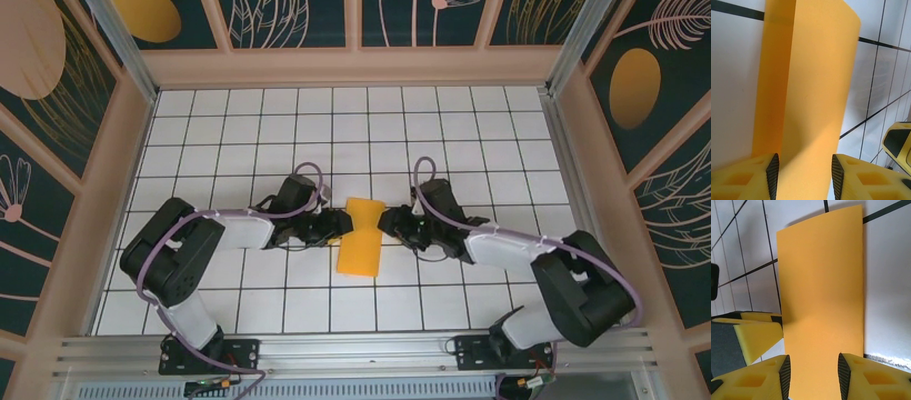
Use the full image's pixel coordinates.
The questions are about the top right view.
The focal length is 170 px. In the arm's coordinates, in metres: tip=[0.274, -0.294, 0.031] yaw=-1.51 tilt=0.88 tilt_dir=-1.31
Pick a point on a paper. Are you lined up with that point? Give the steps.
Paper: pixel (807, 83)
Where the gripper would land if it went straight down: (787, 151)
Error right in the picture ≈ 0.019 m
Error up in the picture ≈ 0.040 m
Picture right, in the arm's axes = (cos(yaw), sin(yaw)) = (cos(-1.51), sin(-1.51)) = (0.061, -0.998)
Picture up, in the arm's axes = (-sin(yaw), cos(yaw)) = (0.998, 0.061)
Move = error right * picture right + error up * picture up = 0.019 * (0.061, -0.998) + 0.040 * (0.998, 0.061) = (0.041, -0.017) m
New position = tip + move = (0.274, -0.294) + (0.041, -0.017) = (0.315, -0.311) m
Distance to move = sqrt(0.041^2 + (-0.017)^2) = 0.044 m
Lined up (within 0.02 m)? 0.044 >= 0.02, so no
